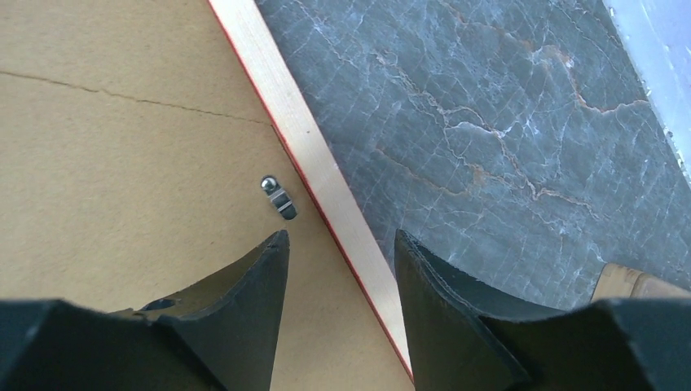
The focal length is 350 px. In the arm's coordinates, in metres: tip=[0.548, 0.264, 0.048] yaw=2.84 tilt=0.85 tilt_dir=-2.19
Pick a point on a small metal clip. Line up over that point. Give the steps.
Small metal clip: pixel (277, 195)
Where the gripper would land: (329, 230)
Error right in the picture: about -0.024 m
Error up in the picture: about 0.017 m
Picture right, in the arm's axes = (cos(yaw), sin(yaw)) = (cos(2.84), sin(2.84)) = (-0.955, 0.297)
Picture up, in the arm's axes = (-sin(yaw), cos(yaw)) = (-0.297, -0.955)
Move = error right * picture right + error up * picture up = -0.024 * (-0.955, 0.297) + 0.017 * (-0.297, -0.955) = (0.018, -0.023) m
Goal = tip + move = (0.548, 0.264) + (0.018, -0.023) = (0.566, 0.241) m
Length of the move = sqrt(0.018^2 + (-0.023)^2) = 0.029 m
Already lined up (within 0.02 m)? 0.029 >= 0.02, so no
